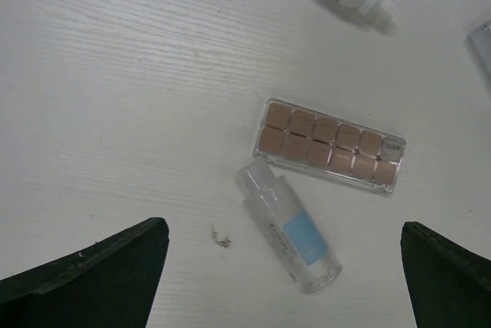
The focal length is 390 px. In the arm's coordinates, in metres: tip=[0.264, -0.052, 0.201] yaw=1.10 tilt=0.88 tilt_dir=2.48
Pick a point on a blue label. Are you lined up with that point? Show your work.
Blue label: pixel (305, 237)
Spot straight below the gripper: (243, 199)
Error right in the picture: about 0.045 m
Error up in the picture: about -0.029 m
Picture right, in the arm's axes = (cos(yaw), sin(yaw)) = (cos(1.10), sin(1.10)) = (0.454, 0.891)
Picture up, in the arm's axes = (-sin(yaw), cos(yaw)) = (-0.891, 0.454)
Move = error right * picture right + error up * picture up = 0.045 * (0.454, 0.891) + (-0.029) * (-0.891, 0.454) = (0.046, 0.027) m
New position = tip + move = (0.264, -0.052) + (0.046, 0.027) = (0.310, -0.025) m
Length of the move = sqrt(0.046^2 + 0.027^2) = 0.053 m
Lined up (within 0.02 m)? 0.053 >= 0.02, so no
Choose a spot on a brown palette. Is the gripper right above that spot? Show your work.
Brown palette: pixel (301, 139)
Spot straight below the gripper: (243, 199)
Error right in the picture: about 0.047 m
Error up in the picture: about 0.050 m
Picture right, in the arm's axes = (cos(yaw), sin(yaw)) = (cos(1.10), sin(1.10)) = (0.454, 0.891)
Picture up, in the arm's axes = (-sin(yaw), cos(yaw)) = (-0.891, 0.454)
Move = error right * picture right + error up * picture up = 0.047 * (0.454, 0.891) + 0.050 * (-0.891, 0.454) = (-0.023, 0.065) m
New position = tip + move = (0.264, -0.052) + (-0.023, 0.065) = (0.241, 0.013) m
Length of the move = sqrt((-0.023)^2 + 0.065^2) = 0.069 m
Lined up (within 0.02 m)? 0.069 >= 0.02, so no
